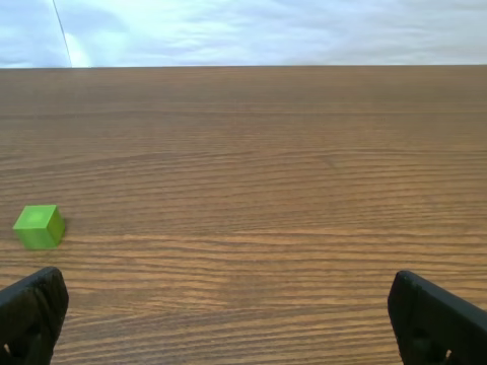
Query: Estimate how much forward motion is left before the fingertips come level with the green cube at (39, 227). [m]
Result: 0.144 m
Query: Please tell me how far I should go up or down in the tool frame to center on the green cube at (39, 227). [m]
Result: 0.083 m down
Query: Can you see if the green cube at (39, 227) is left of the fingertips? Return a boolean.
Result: true
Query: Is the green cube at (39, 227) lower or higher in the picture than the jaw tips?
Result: higher
